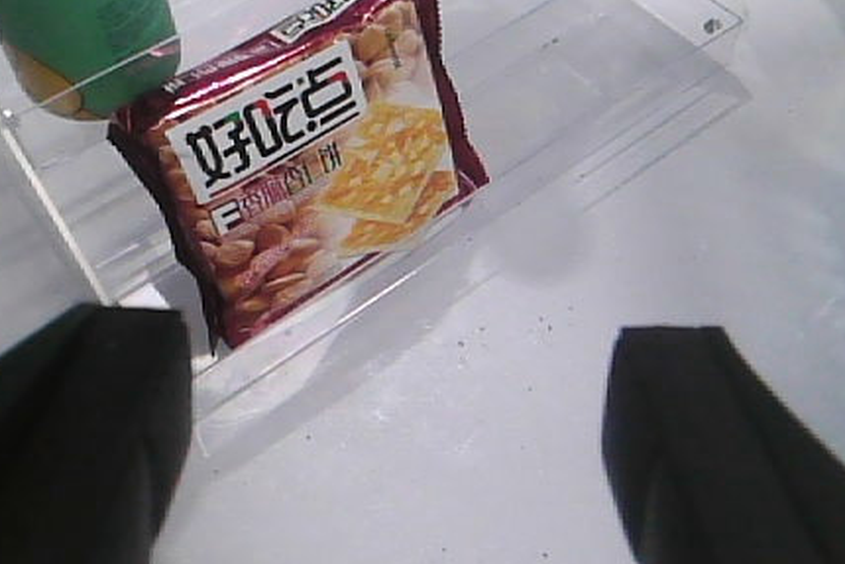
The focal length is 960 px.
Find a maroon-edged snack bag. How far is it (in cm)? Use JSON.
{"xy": [303, 154], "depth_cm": 38.4}
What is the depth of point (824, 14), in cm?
55.4
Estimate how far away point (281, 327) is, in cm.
43.6
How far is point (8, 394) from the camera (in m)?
0.09
